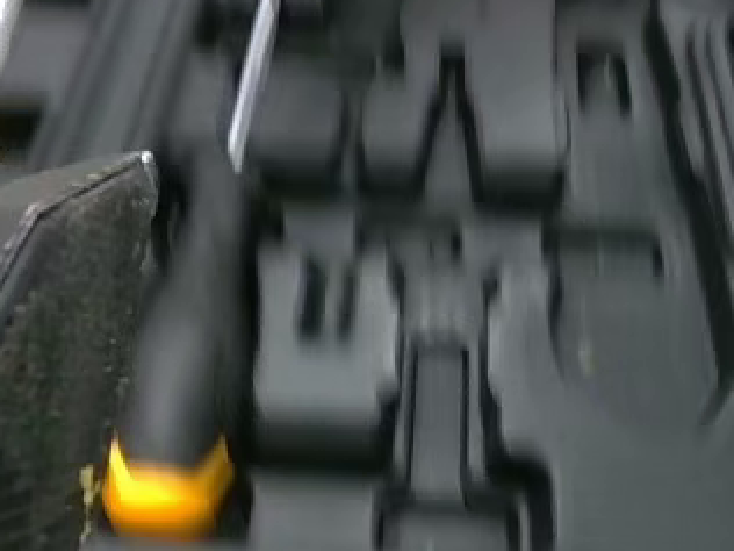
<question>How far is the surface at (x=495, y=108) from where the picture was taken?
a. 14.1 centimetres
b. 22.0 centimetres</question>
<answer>b</answer>
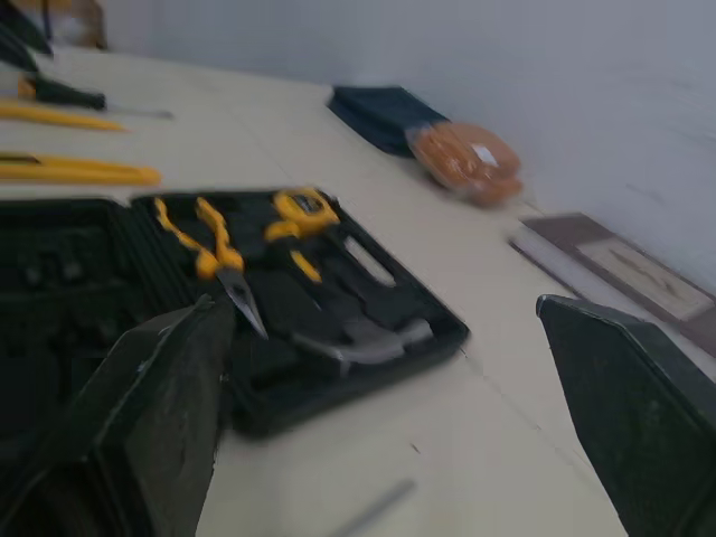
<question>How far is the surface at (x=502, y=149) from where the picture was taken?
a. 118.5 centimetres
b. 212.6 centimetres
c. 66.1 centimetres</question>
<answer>c</answer>
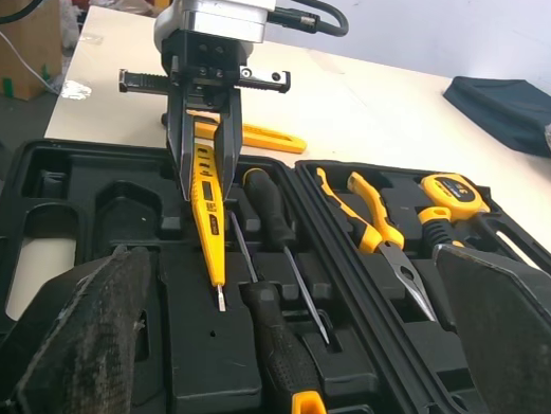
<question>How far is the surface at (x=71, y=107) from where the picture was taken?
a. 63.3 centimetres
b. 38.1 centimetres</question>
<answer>b</answer>
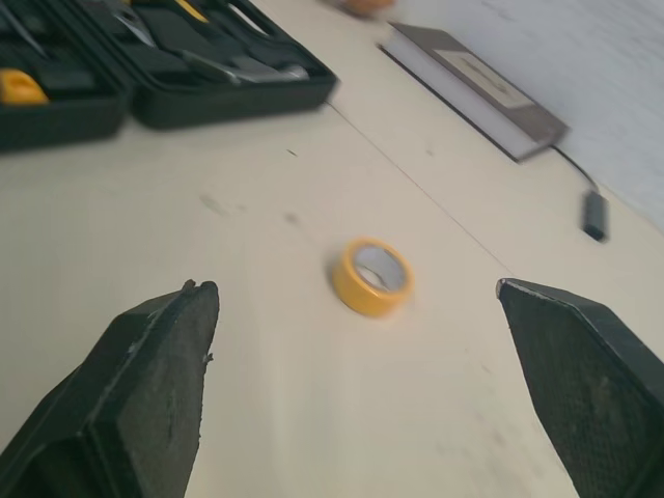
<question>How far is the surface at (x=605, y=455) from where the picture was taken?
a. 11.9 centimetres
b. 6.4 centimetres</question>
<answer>b</answer>
